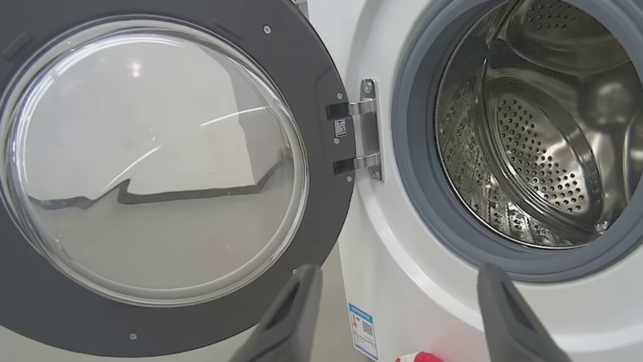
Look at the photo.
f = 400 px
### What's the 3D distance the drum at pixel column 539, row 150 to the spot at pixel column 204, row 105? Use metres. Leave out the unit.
0.61

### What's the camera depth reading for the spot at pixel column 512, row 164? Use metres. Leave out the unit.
0.78

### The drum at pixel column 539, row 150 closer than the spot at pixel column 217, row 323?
no

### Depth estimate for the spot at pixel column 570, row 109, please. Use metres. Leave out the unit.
0.67

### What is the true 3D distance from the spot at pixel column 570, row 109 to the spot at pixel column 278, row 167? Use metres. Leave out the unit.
0.53

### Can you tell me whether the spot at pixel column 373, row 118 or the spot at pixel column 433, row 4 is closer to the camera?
spot at pixel column 433, row 4

